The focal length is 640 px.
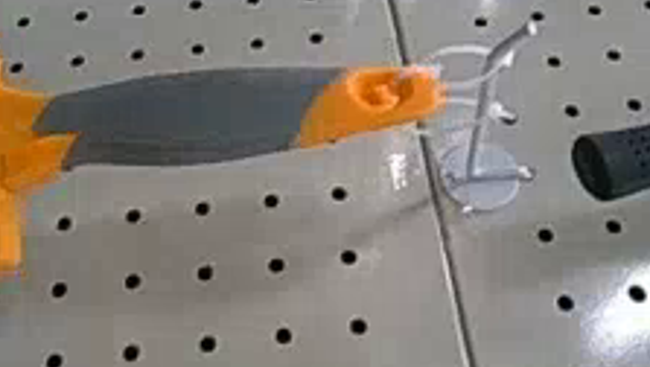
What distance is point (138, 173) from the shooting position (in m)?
0.273

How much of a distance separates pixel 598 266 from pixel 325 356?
0.115 meters

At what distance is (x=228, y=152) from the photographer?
7.14 inches

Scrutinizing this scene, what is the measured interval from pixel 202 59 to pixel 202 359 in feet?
0.464

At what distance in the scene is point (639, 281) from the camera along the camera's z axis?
249 mm

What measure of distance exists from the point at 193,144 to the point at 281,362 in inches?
3.85

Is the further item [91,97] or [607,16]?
[607,16]

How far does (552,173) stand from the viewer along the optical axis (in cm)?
27.2

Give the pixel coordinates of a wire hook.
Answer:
(482, 71)

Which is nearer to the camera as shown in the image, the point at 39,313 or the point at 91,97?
the point at 91,97

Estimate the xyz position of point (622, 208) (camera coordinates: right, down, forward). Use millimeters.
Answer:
(124, 10, 264)

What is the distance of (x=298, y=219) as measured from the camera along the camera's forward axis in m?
0.263

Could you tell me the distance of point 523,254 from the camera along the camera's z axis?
25.5cm

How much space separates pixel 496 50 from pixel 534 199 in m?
0.098

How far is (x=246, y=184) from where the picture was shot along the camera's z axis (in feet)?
0.886

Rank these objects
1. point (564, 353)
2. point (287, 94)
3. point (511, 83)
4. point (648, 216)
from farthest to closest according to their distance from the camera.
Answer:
point (511, 83) → point (648, 216) → point (564, 353) → point (287, 94)

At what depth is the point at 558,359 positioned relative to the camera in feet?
0.769

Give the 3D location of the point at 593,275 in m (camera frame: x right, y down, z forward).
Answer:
(0.106, 0.037, 0.250)
